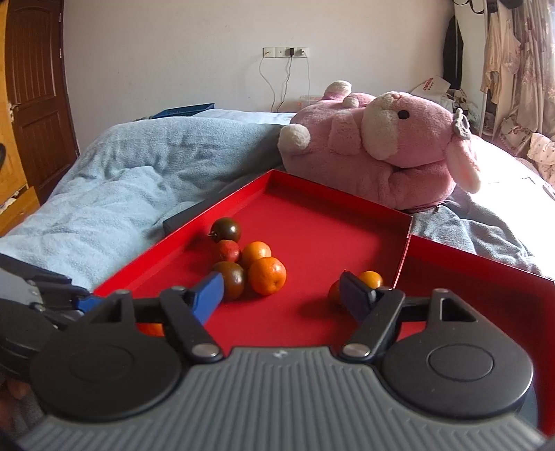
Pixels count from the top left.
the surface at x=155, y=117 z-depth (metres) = 1.78
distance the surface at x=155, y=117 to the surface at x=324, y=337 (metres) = 2.07
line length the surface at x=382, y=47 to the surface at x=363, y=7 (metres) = 0.38
